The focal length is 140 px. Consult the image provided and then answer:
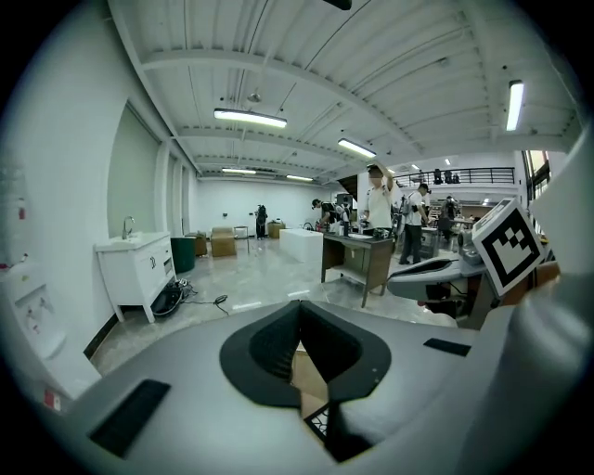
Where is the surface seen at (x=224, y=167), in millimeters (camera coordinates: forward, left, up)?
(4527, 2674, 2439)

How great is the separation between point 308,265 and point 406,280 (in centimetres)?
275.7

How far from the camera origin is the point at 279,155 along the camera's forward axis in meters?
4.235

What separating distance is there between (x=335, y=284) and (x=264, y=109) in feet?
10.725

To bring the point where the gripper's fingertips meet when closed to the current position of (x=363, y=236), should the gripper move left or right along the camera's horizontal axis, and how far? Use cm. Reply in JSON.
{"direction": "right", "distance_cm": 84.6}

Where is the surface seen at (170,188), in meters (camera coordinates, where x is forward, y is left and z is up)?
(2.788, 3.257, 1.163)

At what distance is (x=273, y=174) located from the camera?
525.0 cm

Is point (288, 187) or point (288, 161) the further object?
point (288, 187)

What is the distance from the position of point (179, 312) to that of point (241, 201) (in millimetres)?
4625

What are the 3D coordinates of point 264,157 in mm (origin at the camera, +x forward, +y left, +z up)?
(4353, 1094, 2603)

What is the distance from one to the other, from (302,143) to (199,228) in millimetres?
4664

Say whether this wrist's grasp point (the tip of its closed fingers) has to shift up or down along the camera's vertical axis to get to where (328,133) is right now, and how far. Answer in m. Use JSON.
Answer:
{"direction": "up", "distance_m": 2.445}

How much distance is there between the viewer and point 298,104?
76.11 inches

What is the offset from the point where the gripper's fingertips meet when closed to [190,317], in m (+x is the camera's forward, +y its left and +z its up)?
(1.008, 1.108, -0.813)

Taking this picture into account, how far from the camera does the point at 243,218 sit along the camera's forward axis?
5299 millimetres

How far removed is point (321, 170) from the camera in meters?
5.340

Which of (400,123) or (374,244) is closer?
(374,244)

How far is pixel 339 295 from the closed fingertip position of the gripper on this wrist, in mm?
1862

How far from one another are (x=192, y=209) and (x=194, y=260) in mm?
2741

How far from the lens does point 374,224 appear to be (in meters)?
1.765

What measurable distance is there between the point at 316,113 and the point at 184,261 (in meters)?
3.702

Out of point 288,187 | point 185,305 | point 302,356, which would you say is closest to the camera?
point 302,356

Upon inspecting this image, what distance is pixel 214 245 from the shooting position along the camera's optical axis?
10.561 feet

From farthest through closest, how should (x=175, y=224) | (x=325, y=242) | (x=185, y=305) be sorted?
(x=175, y=224) → (x=325, y=242) → (x=185, y=305)

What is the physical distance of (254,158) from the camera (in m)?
4.392

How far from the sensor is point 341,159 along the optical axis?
398.3cm

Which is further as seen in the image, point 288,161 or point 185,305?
point 288,161
